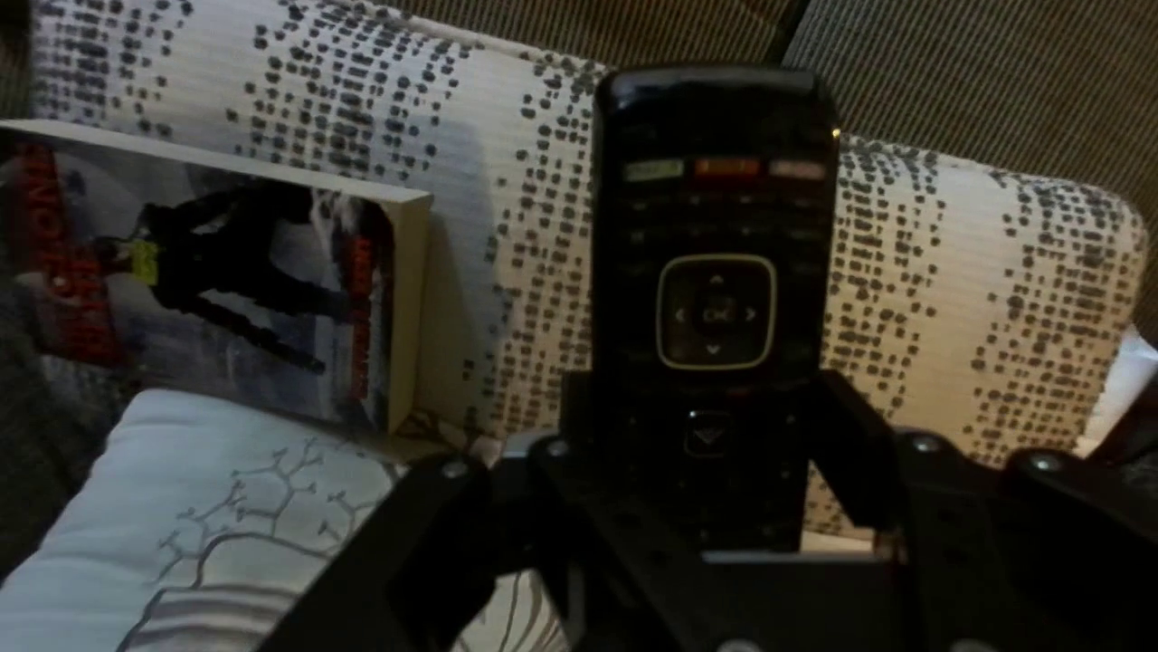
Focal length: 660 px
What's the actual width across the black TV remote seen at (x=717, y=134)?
approximately 5.3 cm

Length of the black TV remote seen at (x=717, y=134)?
approximately 11.0 cm

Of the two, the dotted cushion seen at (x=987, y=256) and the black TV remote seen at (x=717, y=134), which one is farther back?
the dotted cushion

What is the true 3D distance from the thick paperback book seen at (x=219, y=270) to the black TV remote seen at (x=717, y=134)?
approximately 22.5 cm

